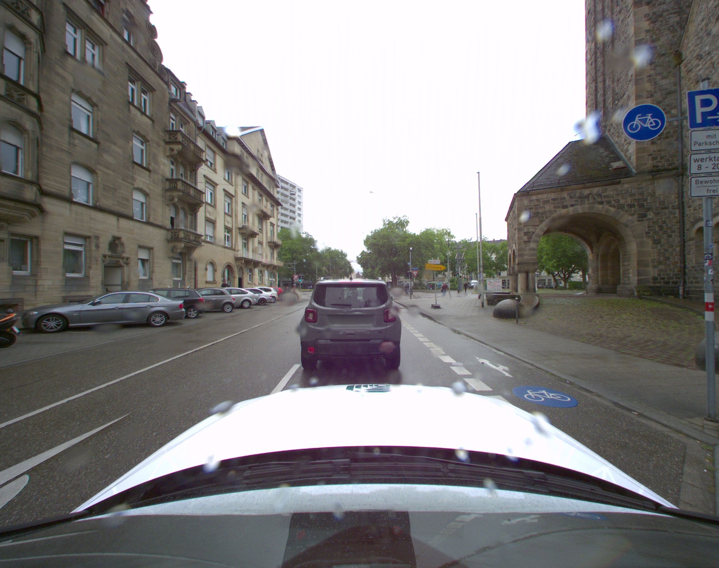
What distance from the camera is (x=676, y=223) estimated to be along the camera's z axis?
1338 cm

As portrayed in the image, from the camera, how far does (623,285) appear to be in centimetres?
1524

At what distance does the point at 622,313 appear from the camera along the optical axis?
399 inches

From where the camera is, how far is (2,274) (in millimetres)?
10698

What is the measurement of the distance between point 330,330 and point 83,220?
17316mm

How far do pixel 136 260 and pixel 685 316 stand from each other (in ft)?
87.2

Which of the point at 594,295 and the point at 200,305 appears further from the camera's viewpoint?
the point at 594,295

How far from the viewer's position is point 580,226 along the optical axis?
1844cm

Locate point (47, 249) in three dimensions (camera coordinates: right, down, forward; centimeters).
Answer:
(-1446, -148, 1228)

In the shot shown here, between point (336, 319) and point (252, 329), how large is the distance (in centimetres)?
681

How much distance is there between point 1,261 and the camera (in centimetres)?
1068

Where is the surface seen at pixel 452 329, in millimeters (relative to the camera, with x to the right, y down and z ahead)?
(3115, 1636, 9529)

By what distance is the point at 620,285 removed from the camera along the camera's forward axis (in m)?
15.6

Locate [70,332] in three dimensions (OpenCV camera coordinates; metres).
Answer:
(-10.11, 1.70, 9.26)

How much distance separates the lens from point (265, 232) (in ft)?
133

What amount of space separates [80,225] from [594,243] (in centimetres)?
3135

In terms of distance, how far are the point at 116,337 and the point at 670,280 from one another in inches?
937

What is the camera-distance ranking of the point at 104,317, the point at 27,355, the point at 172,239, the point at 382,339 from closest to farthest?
the point at 382,339
the point at 27,355
the point at 104,317
the point at 172,239

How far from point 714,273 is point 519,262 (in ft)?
24.1

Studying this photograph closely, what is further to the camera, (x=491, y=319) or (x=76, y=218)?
(x=76, y=218)

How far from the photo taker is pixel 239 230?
31534mm

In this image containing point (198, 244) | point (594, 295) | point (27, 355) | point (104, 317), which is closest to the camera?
point (27, 355)

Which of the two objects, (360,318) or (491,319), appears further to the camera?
(491,319)
